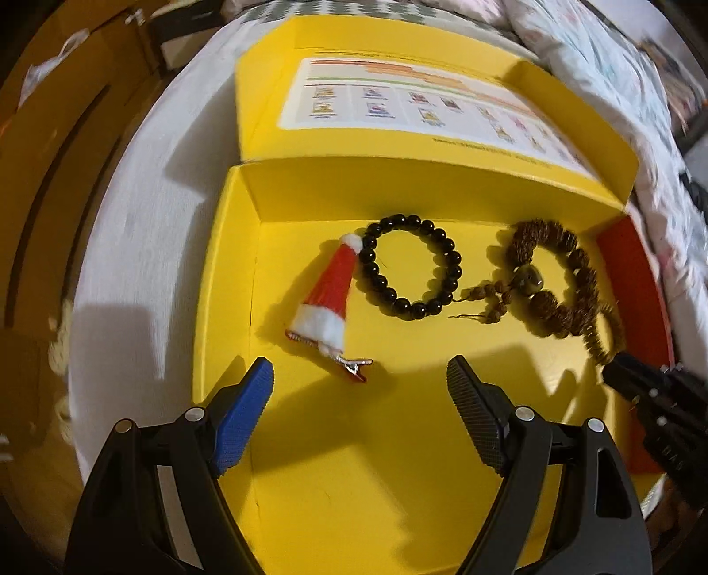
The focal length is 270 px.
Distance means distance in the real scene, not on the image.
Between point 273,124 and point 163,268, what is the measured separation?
0.376ft

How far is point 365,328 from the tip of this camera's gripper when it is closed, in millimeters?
25

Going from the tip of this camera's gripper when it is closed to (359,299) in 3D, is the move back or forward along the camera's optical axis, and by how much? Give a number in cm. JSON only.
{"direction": "forward", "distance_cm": 2.7}

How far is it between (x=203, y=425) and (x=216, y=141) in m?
0.206

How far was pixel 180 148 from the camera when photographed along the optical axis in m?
0.177

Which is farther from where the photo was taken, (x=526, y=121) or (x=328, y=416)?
(x=526, y=121)

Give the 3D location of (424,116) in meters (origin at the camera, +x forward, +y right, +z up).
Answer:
(0.157, 0.047, 0.117)

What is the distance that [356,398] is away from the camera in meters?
0.138

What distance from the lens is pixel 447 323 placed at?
0.155 metres

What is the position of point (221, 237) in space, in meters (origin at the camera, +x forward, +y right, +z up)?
(0.110, -0.060, 0.023)

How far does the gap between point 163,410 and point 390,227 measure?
0.181 metres

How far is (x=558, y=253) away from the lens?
183mm

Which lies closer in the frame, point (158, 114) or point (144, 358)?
point (144, 358)

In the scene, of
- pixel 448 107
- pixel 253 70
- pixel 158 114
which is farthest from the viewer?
pixel 158 114

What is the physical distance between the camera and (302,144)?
13.2cm

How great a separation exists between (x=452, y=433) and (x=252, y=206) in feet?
0.583

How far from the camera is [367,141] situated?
0.446 ft

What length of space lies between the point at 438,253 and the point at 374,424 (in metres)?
0.112

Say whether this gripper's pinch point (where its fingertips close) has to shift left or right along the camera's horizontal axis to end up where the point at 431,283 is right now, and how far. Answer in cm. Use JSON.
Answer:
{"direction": "right", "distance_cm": 4.7}

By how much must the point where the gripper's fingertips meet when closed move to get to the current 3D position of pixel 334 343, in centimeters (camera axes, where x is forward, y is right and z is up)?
(-0.6, -1.0, 0.9)

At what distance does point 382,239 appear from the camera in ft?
0.568

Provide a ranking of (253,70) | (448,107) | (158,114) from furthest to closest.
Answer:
(158,114), (448,107), (253,70)

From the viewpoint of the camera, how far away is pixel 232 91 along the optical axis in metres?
0.201

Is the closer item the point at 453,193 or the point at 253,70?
the point at 253,70

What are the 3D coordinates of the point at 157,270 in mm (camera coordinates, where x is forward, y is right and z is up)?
(144, -129, 11)

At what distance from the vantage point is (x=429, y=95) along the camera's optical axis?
17.9cm

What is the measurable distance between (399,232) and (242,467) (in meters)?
0.167
